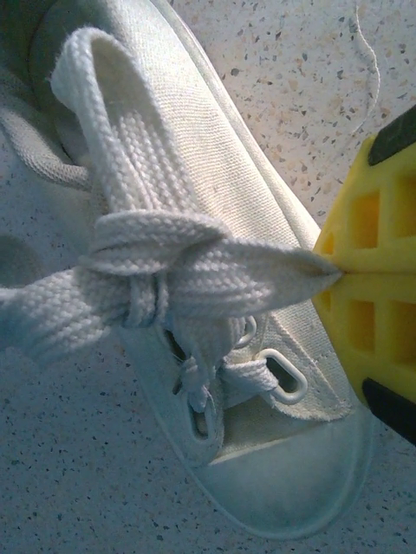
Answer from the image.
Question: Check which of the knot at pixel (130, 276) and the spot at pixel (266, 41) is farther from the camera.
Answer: spot at pixel (266, 41)

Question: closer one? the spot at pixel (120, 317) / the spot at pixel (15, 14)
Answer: spot at pixel (120, 317)

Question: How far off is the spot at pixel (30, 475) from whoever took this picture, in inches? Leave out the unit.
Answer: 8.8

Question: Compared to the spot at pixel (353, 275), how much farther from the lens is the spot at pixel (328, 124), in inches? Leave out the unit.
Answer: 3.1

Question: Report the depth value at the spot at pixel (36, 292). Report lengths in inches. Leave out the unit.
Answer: 2.6

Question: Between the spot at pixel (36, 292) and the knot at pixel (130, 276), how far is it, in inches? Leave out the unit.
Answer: 0.8

